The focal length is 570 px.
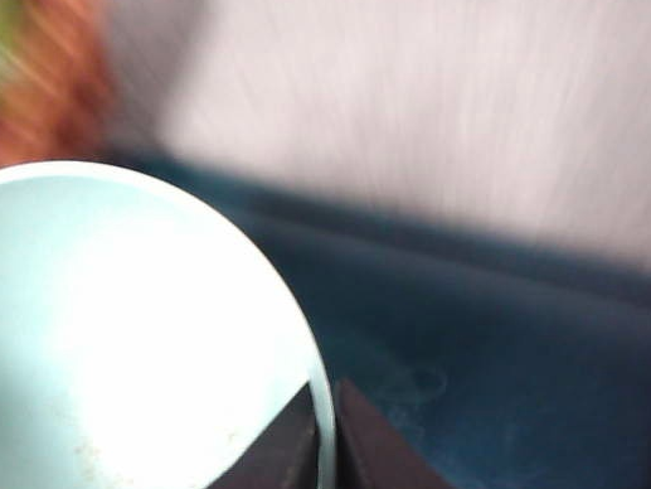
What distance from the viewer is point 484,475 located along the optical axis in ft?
0.688

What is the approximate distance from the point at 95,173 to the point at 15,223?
2.7 centimetres

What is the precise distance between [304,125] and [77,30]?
100mm

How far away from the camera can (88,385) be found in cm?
15.9

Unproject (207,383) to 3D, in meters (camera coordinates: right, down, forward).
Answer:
(-0.033, 0.039, 0.158)

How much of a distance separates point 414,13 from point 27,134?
0.580 feet

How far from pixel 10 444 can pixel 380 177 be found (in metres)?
0.171

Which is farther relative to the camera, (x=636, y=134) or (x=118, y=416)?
(x=636, y=134)

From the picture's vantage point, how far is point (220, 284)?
14.5 centimetres

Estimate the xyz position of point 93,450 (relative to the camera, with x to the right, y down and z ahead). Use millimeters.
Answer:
(-65, 58, 158)

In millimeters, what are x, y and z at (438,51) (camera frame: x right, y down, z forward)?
(52, -88, 263)

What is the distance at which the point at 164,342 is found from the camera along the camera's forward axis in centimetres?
15.8

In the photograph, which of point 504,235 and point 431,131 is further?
point 431,131

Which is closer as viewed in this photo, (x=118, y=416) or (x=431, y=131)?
(x=118, y=416)

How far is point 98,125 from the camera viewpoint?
0.880ft

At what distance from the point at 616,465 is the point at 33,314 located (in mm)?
197

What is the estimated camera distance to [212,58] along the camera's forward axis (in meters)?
0.288

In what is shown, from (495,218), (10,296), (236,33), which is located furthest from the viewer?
(236,33)

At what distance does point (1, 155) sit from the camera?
0.221m

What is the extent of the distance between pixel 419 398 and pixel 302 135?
5.09 inches

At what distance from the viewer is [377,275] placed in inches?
9.41

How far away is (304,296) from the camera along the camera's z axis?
0.244 m

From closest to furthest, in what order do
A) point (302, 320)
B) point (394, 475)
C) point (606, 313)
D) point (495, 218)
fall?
point (394, 475) → point (302, 320) → point (606, 313) → point (495, 218)
